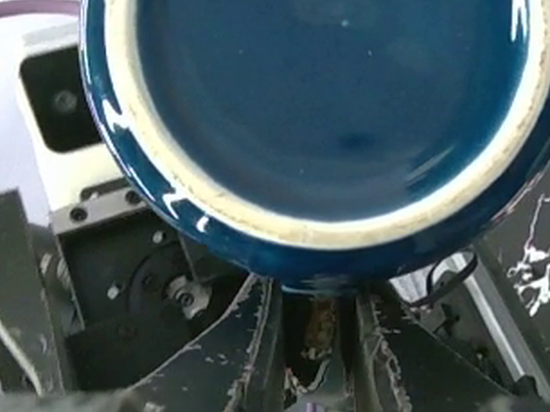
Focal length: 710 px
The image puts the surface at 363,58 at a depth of 4.1 inches.
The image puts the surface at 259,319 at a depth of 4.2 inches.
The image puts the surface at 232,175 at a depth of 4.2 inches.
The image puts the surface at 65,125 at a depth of 10.2 inches.
